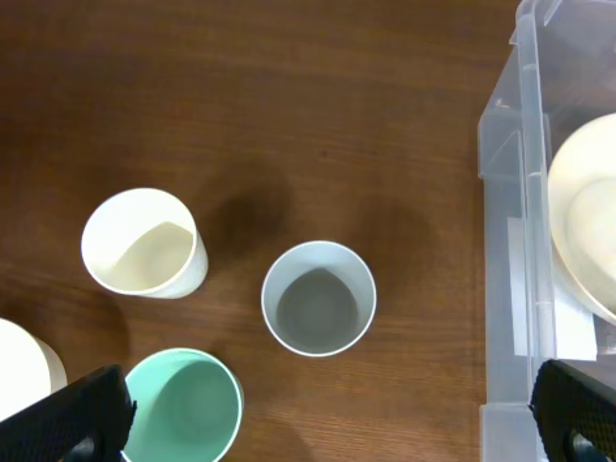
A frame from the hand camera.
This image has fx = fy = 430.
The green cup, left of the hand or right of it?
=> Left.
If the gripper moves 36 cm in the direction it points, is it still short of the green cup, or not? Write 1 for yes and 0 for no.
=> 0
